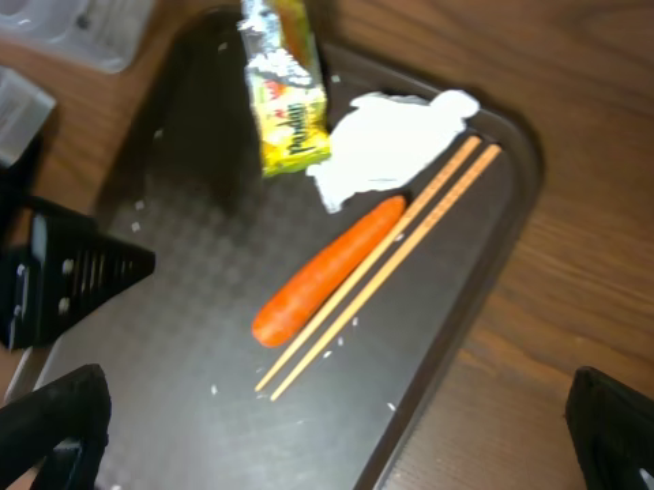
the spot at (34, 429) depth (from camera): 75 millimeters
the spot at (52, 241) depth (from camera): 220 millimeters
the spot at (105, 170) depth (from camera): 384 millimeters
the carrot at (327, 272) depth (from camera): 306 millimeters
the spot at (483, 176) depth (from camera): 300 millimeters
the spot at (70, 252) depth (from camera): 230 millimeters
